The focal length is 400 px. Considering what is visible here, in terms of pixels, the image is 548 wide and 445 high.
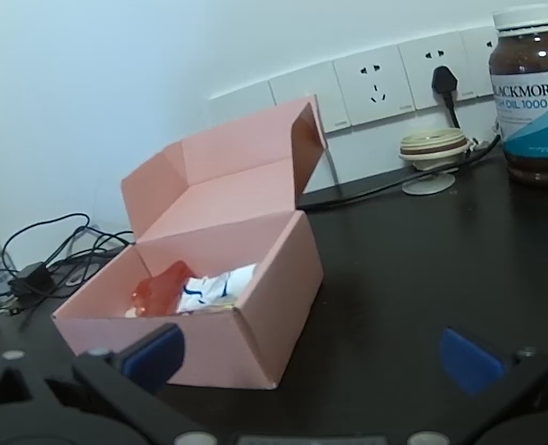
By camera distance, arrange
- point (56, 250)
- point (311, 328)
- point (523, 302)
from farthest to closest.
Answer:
point (56, 250) → point (311, 328) → point (523, 302)

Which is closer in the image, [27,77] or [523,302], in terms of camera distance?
[523,302]

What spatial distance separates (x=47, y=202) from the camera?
630 millimetres

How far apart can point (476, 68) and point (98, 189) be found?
0.584 m

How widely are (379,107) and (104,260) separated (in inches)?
17.41

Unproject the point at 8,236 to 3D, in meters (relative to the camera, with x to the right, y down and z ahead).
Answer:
(-0.552, 0.023, 0.682)

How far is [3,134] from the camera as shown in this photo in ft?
1.973

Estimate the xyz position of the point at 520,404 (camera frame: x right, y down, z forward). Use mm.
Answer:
(49, 36, 61)

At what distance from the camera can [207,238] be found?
0.320 metres

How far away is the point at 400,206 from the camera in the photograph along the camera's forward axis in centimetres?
37.3

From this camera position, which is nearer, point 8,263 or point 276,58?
point 276,58

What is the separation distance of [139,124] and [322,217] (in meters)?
0.314

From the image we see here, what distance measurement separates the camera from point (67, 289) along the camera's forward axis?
0.496 metres

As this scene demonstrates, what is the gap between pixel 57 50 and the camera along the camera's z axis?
20.74 inches

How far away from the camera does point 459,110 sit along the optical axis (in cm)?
45.0

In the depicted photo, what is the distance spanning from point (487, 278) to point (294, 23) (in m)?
0.389

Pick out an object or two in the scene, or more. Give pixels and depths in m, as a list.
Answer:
- brown bottle (542,99): 0.261 m

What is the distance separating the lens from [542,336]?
16.1cm
